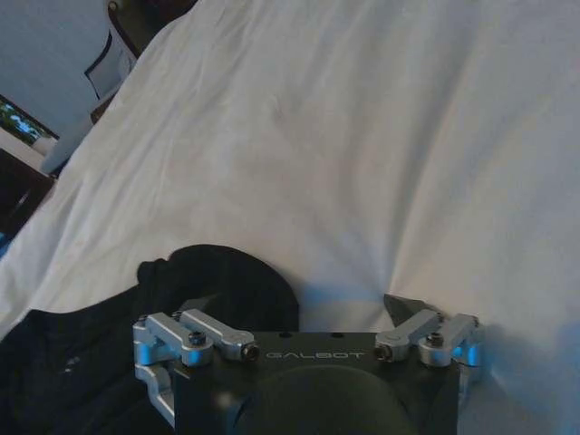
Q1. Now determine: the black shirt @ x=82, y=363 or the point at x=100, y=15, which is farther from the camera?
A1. The point at x=100, y=15.

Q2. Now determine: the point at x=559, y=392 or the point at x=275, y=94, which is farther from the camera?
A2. The point at x=275, y=94.

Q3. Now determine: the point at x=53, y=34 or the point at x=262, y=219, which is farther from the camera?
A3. The point at x=53, y=34.

